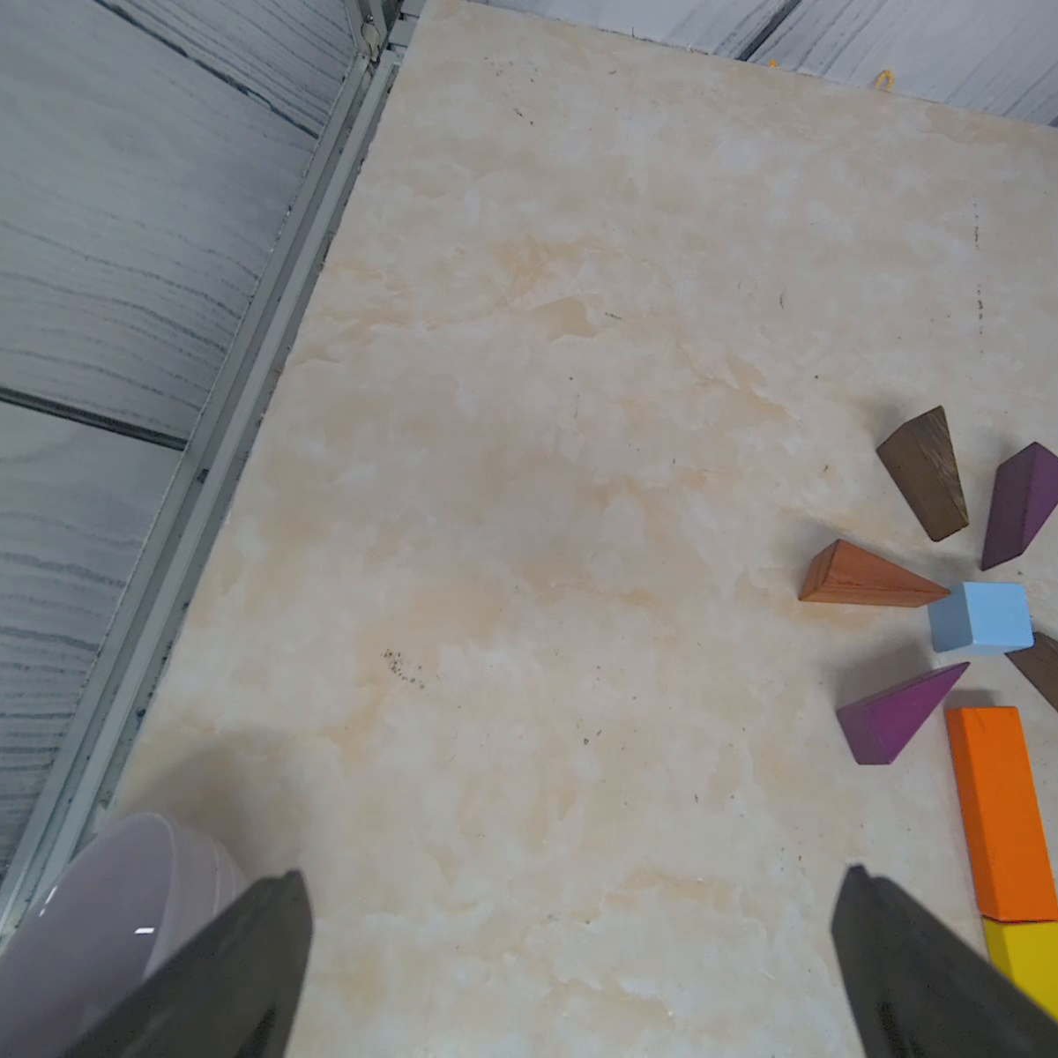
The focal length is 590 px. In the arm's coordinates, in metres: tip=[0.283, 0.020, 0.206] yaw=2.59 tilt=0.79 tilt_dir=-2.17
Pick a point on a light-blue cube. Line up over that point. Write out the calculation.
Light-blue cube: pixel (982, 614)
Where the gripper would land: (538, 811)
Error right in the picture: about 0.212 m
Error up in the picture: about 0.083 m
Picture right, in the arm's axes = (cos(yaw), sin(yaw)) = (cos(2.59), sin(2.59)) = (-0.852, 0.524)
Picture up, in the arm's axes = (-sin(yaw), cos(yaw)) = (-0.524, -0.852)
Move = error right * picture right + error up * picture up = 0.212 * (-0.852, 0.524) + 0.083 * (-0.524, -0.852) = (-0.224, 0.040) m
New position = tip + move = (0.283, 0.020) + (-0.224, 0.040) = (0.059, 0.060) m
Length of the move = sqrt((-0.224)^2 + 0.040^2) = 0.228 m
Already lined up (within 0.02 m)? 0.228 >= 0.02, so no
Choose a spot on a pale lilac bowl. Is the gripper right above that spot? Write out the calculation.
Pale lilac bowl: pixel (111, 916)
Where the gripper would land: (538, 811)
Error right in the picture: about -0.181 m
Error up in the picture: about -0.036 m
Picture right, in the arm's axes = (cos(yaw), sin(yaw)) = (cos(2.59), sin(2.59)) = (-0.852, 0.524)
Picture up, in the arm's axes = (-sin(yaw), cos(yaw)) = (-0.524, -0.852)
Move = error right * picture right + error up * picture up = -0.181 * (-0.852, 0.524) + (-0.036) * (-0.524, -0.852) = (0.173, -0.064) m
New position = tip + move = (0.283, 0.020) + (0.173, -0.064) = (0.456, -0.044) m
Length of the move = sqrt(0.173^2 + (-0.064)^2) = 0.184 m
Lined up (within 0.02 m)? 0.184 >= 0.02, so no
